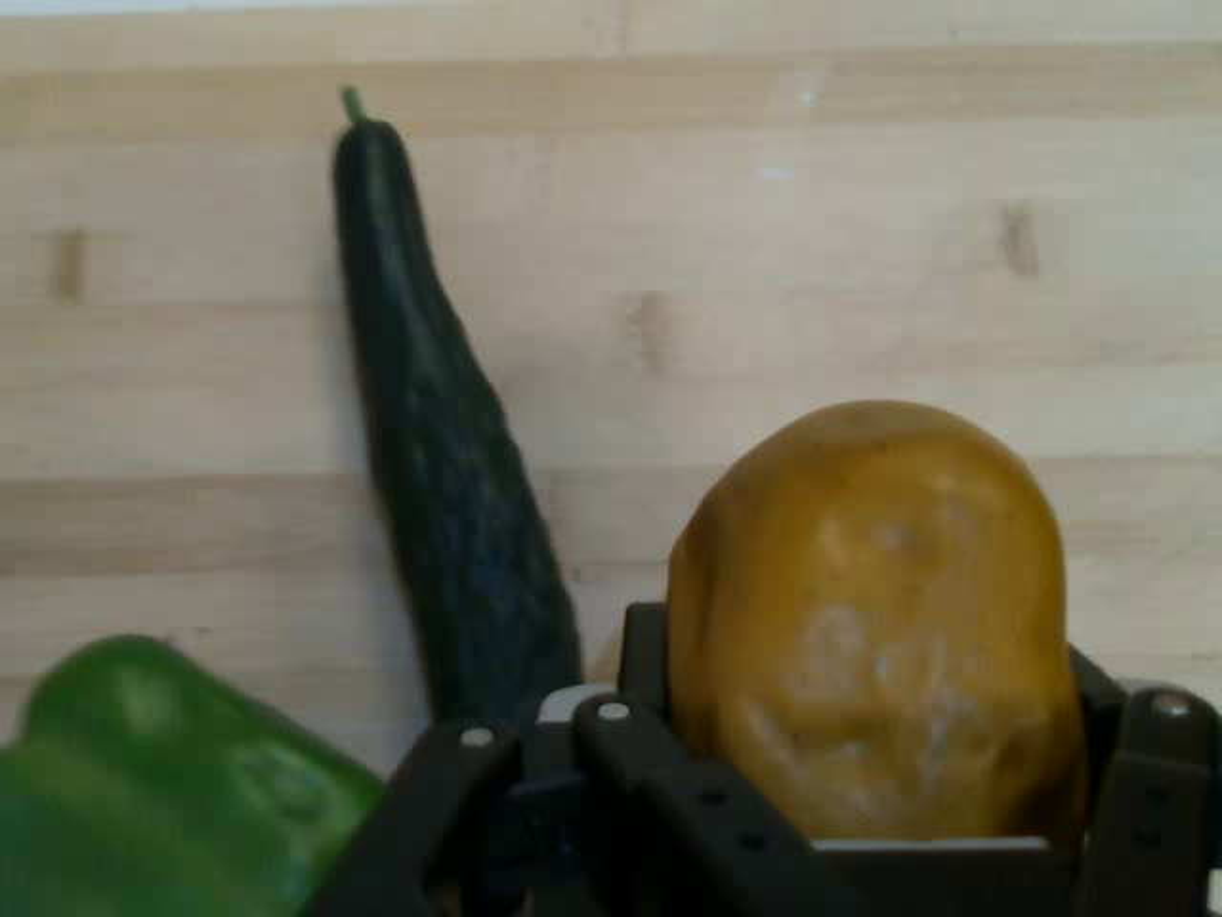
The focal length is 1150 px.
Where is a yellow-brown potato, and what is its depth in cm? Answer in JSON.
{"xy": [867, 597], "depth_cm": 13.8}
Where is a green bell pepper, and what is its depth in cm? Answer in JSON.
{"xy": [163, 793], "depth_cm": 20.8}
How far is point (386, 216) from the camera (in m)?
0.27
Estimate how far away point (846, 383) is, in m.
0.29
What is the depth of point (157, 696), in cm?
21.9
